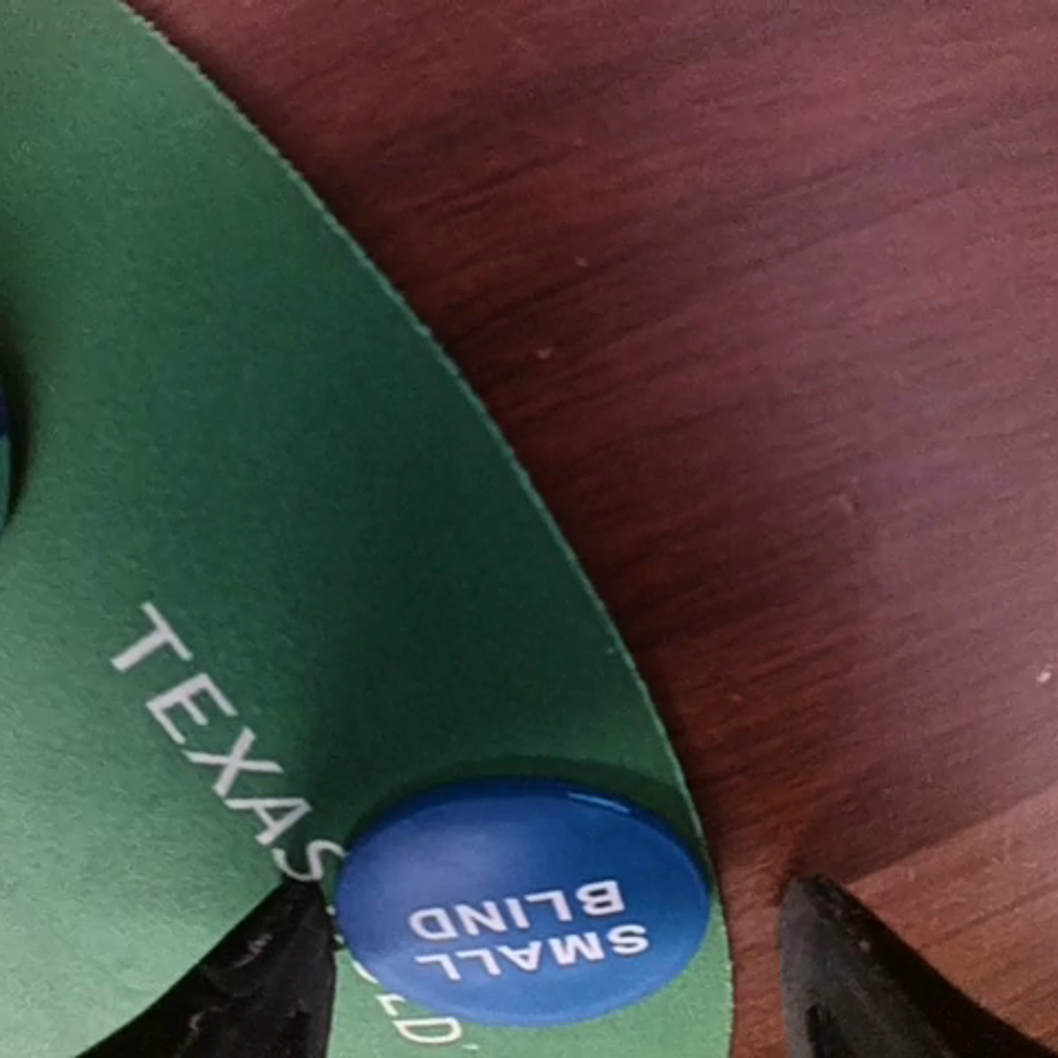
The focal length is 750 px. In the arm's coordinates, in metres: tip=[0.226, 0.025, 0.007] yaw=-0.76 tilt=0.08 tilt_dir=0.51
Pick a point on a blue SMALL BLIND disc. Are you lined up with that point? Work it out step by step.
Blue SMALL BLIND disc: pixel (523, 898)
Where the gripper would land: (555, 925)
Offset right in the picture ~ -0.003 m
Offset up in the picture ~ 0.011 m
Picture right, in the arm's axes = (cos(yaw), sin(yaw)) = (cos(-0.76), sin(-0.76)) = (0.725, -0.689)
Picture up, in the arm's axes = (-sin(yaw), cos(yaw)) = (0.689, 0.725)
Move = offset right * picture right + offset up * picture up = -0.003 * (0.725, -0.689) + 0.011 * (0.689, 0.725) = (0.005, 0.010) m
New position = tip + move = (0.226, 0.025) + (0.005, 0.010) = (0.231, 0.035) m
Length of the move = sqrt(0.005**2 + 0.010**2) = 0.011 m
Lined up (within 0.02 m)? 0.011 < 0.02, so yes
